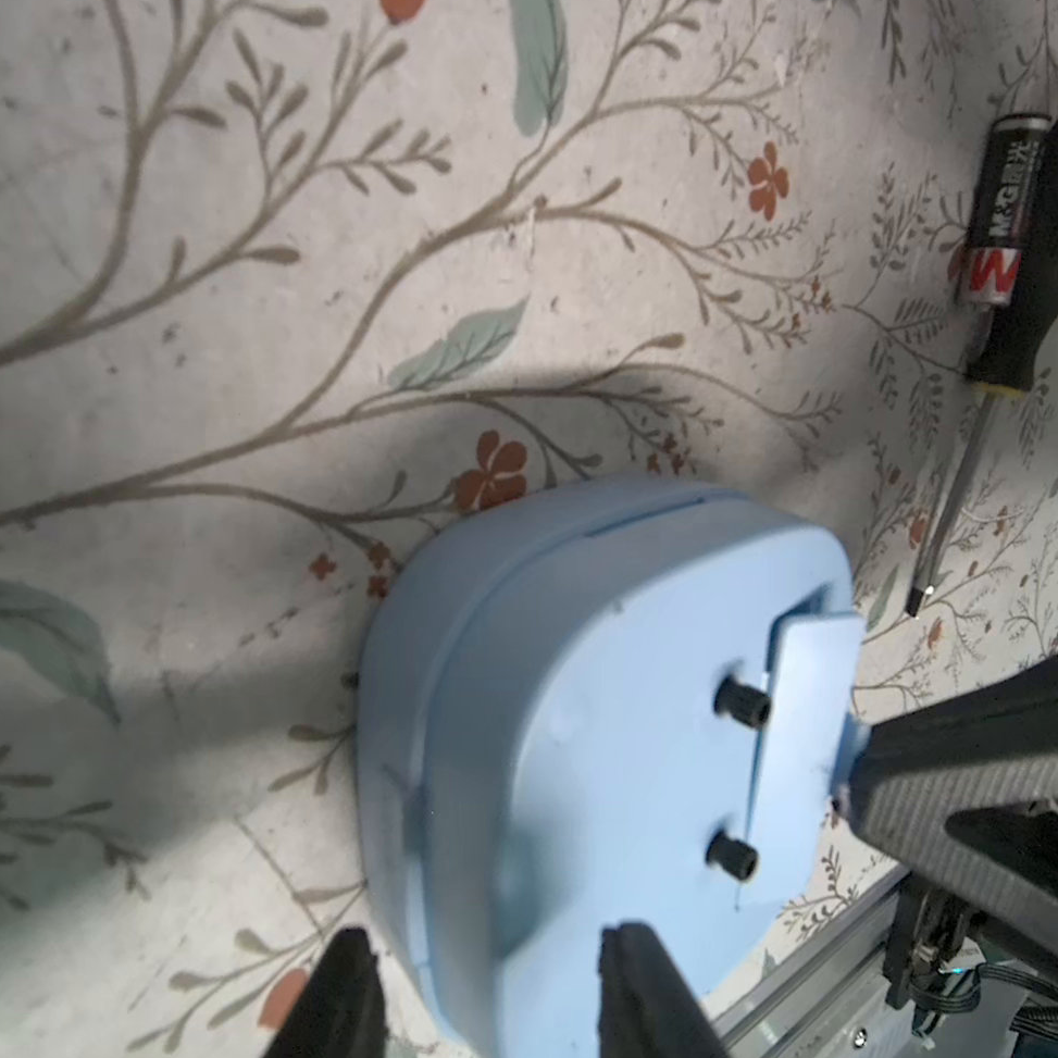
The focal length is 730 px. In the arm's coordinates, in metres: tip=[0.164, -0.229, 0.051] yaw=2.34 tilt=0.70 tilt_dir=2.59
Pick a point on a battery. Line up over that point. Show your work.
Battery: at (995, 238)
Where the gripper would land: (465, 946)
Gap right in the picture ≈ 0.203 m
Gap up in the picture ≈ 0.092 m
Picture right, in the arm's axes = (cos(yaw), sin(yaw)) = (cos(2.34), sin(2.34)) = (-0.696, 0.718)
Picture up, in the arm's axes = (-sin(yaw), cos(yaw)) = (-0.718, -0.696)
Move = gap right × picture right + gap up × picture up = 0.203 × (-0.696, 0.718) + 0.092 × (-0.718, -0.696) = (-0.207, 0.082) m
New position = tip + move = (0.164, -0.229) + (-0.207, 0.082) = (-0.043, -0.147) m
Length of the move = √((-0.207)² + 0.082²) = 0.223 m
Lined up before moving (within 0.02 m)? 0.223 ≥ 0.02, so no
